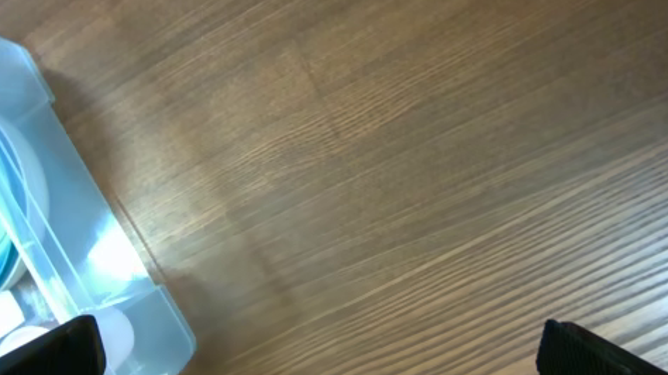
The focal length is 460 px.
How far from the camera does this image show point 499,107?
14.50 inches

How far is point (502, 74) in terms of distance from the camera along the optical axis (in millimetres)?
367

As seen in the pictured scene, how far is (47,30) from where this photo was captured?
1.408 feet

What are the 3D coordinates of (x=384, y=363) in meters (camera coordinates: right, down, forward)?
(0.043, 0.149, 0.394)

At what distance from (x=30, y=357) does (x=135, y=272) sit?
1.216 feet

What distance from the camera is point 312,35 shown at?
1.279ft

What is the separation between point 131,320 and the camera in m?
0.369

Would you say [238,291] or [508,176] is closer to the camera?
[508,176]

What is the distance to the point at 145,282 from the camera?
42.2 centimetres

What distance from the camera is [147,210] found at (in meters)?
0.422

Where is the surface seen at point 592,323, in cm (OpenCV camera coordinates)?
(20.6, 10.8, 36.6)

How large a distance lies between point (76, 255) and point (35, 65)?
20.8cm

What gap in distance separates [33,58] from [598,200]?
522mm

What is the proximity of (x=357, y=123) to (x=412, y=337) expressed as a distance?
0.612 feet

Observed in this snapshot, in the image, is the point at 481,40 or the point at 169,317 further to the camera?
the point at 169,317

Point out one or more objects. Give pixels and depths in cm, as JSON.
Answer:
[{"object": "container", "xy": [97, 258], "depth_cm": 37.7}]

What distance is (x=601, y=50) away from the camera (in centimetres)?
35.4
